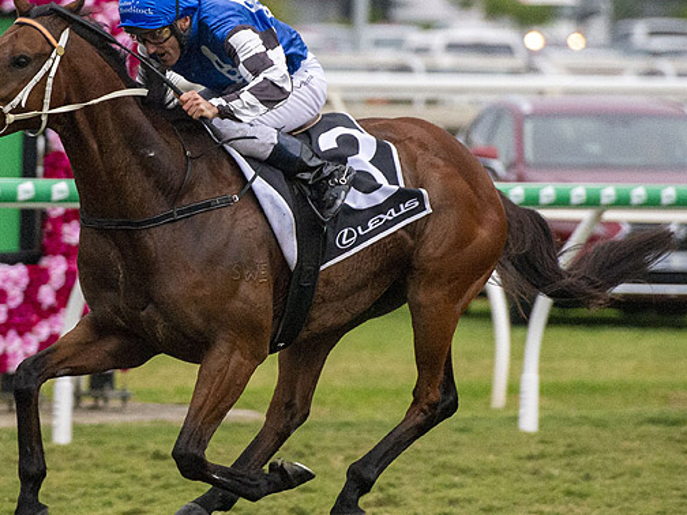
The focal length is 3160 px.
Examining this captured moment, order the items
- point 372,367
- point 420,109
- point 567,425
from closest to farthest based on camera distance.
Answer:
1. point 567,425
2. point 372,367
3. point 420,109

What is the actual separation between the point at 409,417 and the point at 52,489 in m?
1.67

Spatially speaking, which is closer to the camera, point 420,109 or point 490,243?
point 490,243

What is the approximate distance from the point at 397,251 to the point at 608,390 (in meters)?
6.60

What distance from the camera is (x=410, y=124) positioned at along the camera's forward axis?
11.0 m

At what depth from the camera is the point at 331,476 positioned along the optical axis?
12.3 m

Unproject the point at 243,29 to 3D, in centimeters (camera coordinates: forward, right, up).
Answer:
(932, -30, 67)

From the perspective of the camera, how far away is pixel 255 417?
48.1ft

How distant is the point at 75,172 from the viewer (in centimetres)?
910

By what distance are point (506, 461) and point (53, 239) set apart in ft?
9.45

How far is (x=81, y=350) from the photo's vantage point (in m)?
9.36

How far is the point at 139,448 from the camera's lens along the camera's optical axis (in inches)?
515

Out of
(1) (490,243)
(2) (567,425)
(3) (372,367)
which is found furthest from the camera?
(3) (372,367)

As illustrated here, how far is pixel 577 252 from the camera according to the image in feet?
43.8

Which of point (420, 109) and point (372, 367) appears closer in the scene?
point (372, 367)

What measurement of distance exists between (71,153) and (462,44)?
5156 cm

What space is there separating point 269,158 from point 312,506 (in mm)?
2046

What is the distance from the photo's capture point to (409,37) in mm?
67089

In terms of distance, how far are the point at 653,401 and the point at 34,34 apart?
8.18 meters

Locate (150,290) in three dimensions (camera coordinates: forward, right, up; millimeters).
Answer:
(9050, -552, -96)

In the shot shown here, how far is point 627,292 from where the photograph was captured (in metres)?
19.9

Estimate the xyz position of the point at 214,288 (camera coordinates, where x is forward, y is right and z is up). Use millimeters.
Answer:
(9114, -371, -88)

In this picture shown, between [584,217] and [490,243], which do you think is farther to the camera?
[584,217]
